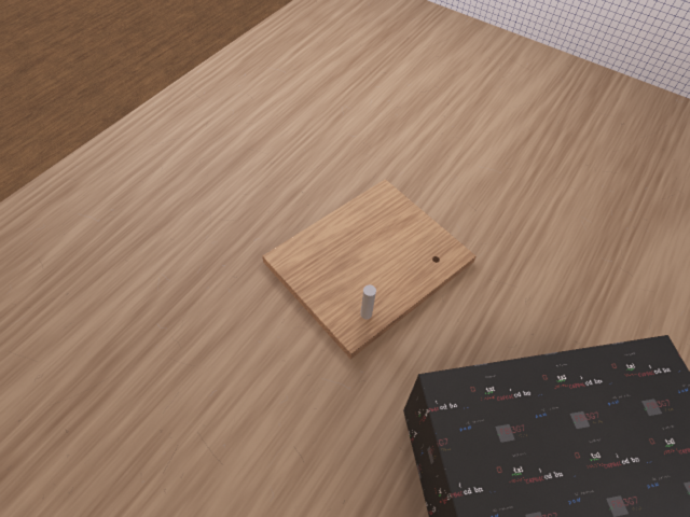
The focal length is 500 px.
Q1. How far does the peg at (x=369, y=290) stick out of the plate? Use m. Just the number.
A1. 0.048

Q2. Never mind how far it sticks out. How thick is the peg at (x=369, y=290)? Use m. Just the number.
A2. 0.012

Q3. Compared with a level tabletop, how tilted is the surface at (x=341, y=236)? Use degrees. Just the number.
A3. 0

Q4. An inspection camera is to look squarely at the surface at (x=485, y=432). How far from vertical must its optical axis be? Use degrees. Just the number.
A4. 0

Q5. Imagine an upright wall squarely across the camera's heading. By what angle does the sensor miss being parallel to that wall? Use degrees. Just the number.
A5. 56

